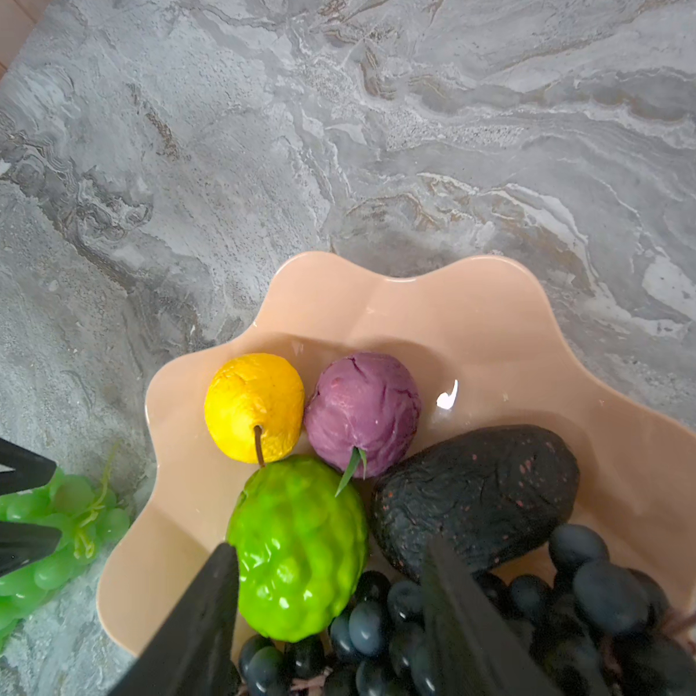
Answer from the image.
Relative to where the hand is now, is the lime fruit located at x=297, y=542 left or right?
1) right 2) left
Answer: 2
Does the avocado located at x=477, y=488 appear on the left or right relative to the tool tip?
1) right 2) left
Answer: 1
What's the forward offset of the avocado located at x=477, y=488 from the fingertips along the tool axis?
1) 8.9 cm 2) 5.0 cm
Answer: 2
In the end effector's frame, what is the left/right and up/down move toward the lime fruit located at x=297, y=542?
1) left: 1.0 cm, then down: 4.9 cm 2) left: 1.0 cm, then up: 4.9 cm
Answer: 1
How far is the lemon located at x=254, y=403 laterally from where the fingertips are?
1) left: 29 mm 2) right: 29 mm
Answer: 1
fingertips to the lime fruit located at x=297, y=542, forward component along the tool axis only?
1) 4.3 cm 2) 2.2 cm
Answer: 1
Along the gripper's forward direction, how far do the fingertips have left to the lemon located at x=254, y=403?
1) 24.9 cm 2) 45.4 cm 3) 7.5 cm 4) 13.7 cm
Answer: 3
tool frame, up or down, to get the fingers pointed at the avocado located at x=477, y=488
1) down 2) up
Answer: 1
